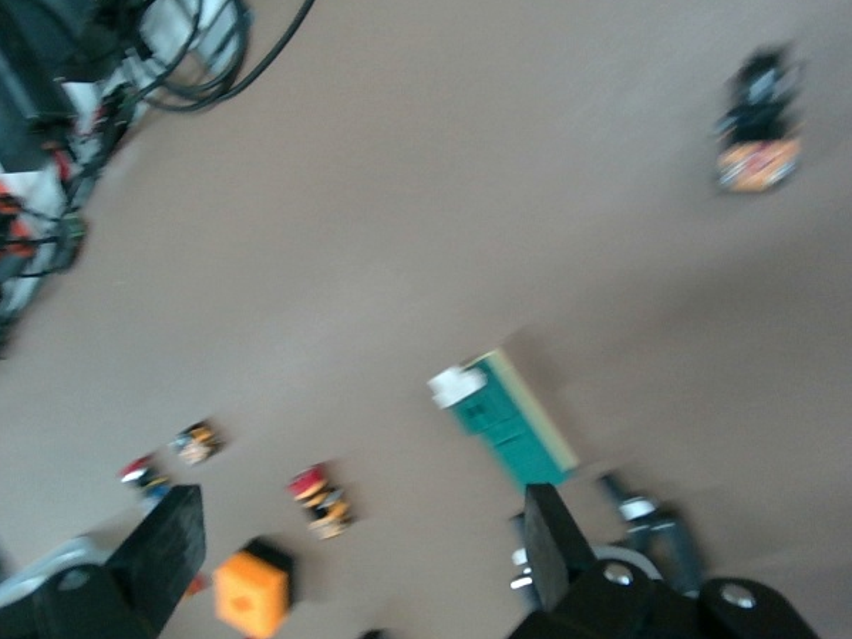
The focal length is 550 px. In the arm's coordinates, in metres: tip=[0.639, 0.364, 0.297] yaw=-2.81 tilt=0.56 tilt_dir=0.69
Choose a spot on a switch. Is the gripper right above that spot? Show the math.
Switch: at (505, 416)
Going straight down, the gripper lands at: (584, 274)
Offset right in the picture ≈ -0.043 m
Offset up in the picture ≈ -0.111 m
Picture right, in the arm's axes = (cos(yaw), sin(yaw)) = (cos(-2.81), sin(-2.81)) = (-0.946, -0.326)
Picture up, in the arm's axes = (-sin(yaw), cos(yaw)) = (0.326, -0.946)
Move = offset right × picture right + offset up × picture up = -0.043 × (-0.946, -0.326) + (-0.111) × (0.326, -0.946) = (0.004, 0.119) m
New position = tip + move = (0.639, 0.364) + (0.004, 0.119) = (0.643, 0.483) m
Distance to move = √(0.004² + 0.119²) = 0.119 m
Lined up (within 0.02 m)? 0.119 ≥ 0.02, so no
